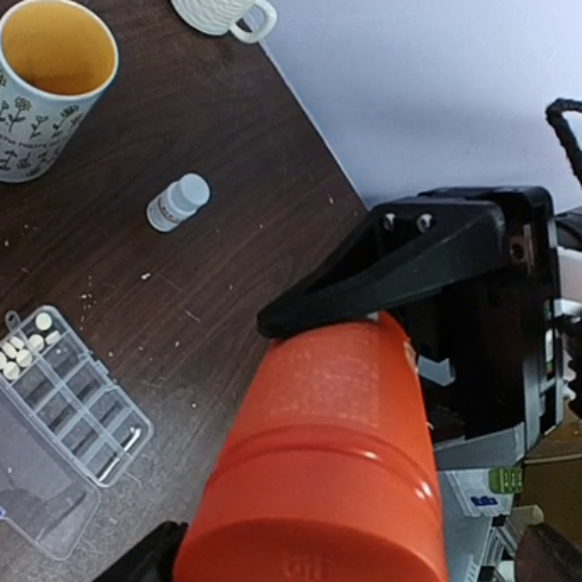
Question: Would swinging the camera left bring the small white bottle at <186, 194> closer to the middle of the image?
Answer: yes

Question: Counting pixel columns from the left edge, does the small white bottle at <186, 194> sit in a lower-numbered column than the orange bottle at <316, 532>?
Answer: yes

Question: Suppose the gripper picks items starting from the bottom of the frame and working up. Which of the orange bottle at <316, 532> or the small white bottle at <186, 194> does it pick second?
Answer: the small white bottle

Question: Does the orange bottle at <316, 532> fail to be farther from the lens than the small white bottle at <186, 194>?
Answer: yes

